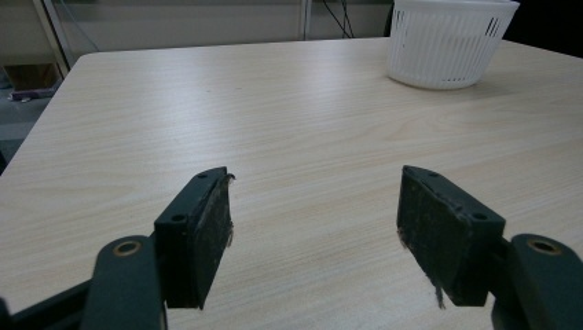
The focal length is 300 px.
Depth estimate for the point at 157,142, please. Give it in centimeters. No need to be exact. approximately 24 centimeters
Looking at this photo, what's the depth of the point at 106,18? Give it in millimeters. approximately 1312 millimeters
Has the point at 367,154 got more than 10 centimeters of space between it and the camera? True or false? true
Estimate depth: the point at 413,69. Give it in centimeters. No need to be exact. approximately 37 centimeters
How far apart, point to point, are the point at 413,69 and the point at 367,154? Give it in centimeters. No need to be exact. approximately 19 centimeters
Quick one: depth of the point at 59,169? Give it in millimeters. approximately 204 millimeters
